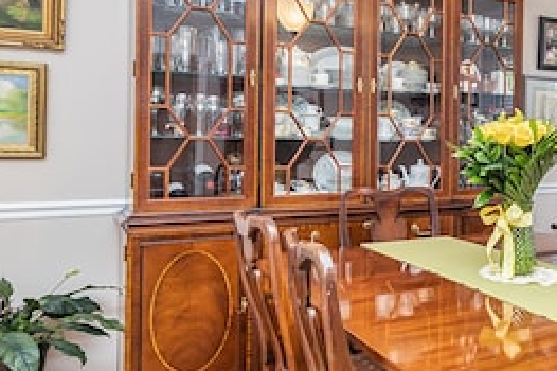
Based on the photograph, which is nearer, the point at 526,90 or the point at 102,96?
the point at 102,96

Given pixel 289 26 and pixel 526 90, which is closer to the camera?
pixel 289 26

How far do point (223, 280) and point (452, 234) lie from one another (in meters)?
1.29

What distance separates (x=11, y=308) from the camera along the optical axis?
291 centimetres

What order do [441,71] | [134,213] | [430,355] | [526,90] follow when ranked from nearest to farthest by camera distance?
[430,355], [134,213], [441,71], [526,90]

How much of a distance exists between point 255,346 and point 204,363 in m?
0.24

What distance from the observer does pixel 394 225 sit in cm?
306

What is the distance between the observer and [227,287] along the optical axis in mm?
2932

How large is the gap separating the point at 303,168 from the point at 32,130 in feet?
3.96

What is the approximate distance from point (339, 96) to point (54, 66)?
1.31 meters

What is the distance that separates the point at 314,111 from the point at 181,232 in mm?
877

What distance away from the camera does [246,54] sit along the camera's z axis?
9.73ft

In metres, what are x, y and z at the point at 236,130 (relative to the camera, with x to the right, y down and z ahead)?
(-0.18, -0.26, 3.00)

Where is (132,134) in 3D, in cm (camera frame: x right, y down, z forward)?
(-61, -22, 287)

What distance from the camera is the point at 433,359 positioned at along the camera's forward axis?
138 centimetres

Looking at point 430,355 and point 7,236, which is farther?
point 7,236

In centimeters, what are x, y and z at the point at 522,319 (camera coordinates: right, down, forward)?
(66, 36, 162)

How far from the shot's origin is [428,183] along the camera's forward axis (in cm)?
342

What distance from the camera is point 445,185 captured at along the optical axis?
3.42 m

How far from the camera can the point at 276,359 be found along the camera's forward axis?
1944 mm

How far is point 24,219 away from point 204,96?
37.2 inches

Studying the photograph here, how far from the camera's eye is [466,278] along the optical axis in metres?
2.06

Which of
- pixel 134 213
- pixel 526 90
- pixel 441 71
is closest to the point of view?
pixel 134 213
